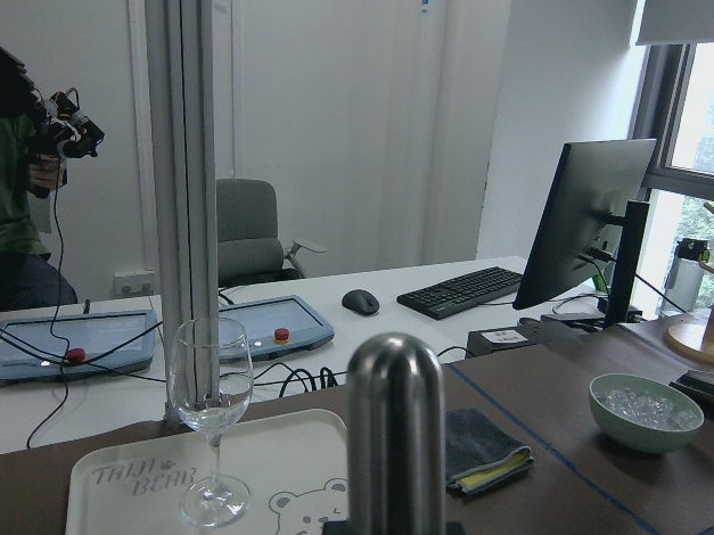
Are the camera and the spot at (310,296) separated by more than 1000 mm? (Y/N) Y
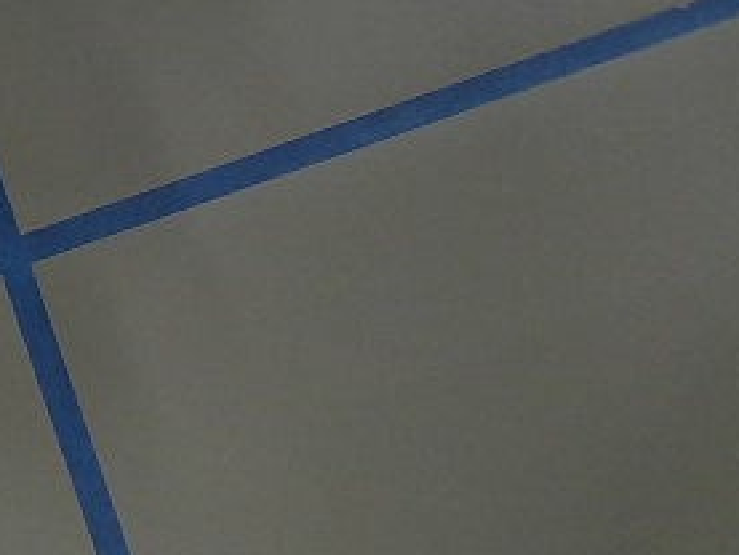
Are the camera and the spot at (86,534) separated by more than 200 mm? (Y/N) Y
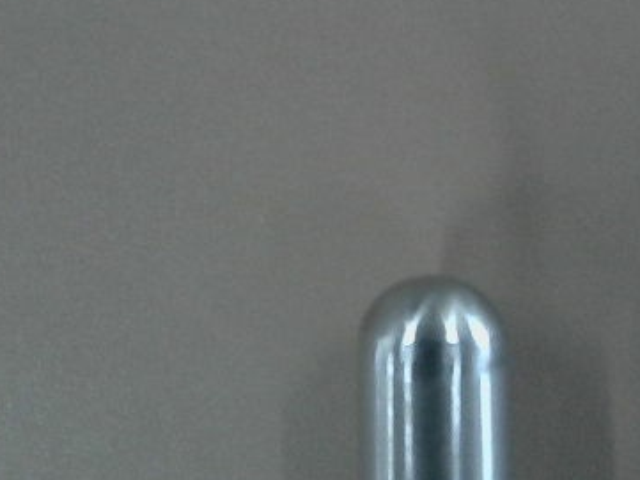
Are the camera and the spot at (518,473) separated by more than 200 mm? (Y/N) N
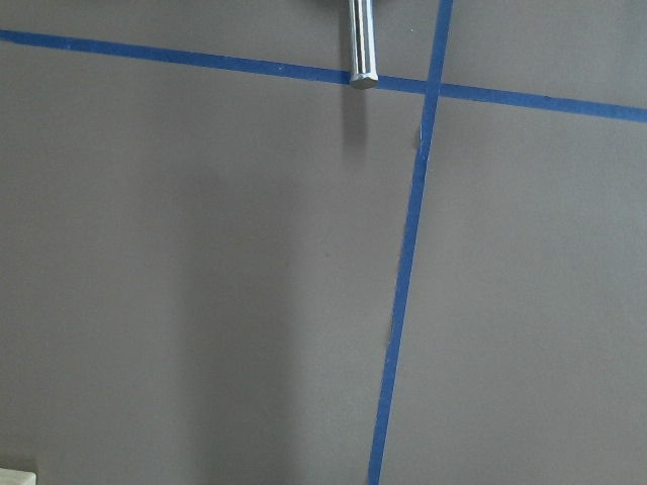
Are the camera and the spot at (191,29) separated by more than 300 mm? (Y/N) Y
